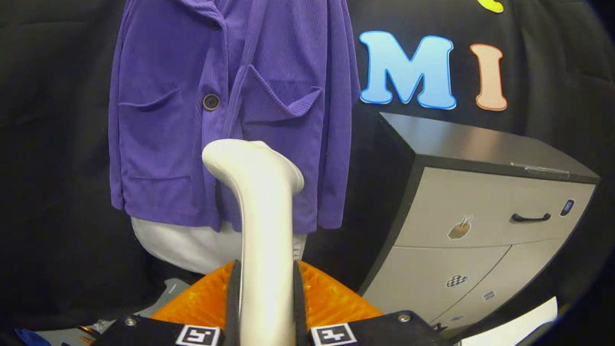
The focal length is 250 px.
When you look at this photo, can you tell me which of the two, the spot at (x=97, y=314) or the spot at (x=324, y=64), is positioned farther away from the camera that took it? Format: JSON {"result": "spot at (x=97, y=314)"}
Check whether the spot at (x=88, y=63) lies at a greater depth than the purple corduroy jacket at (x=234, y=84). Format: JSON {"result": true}
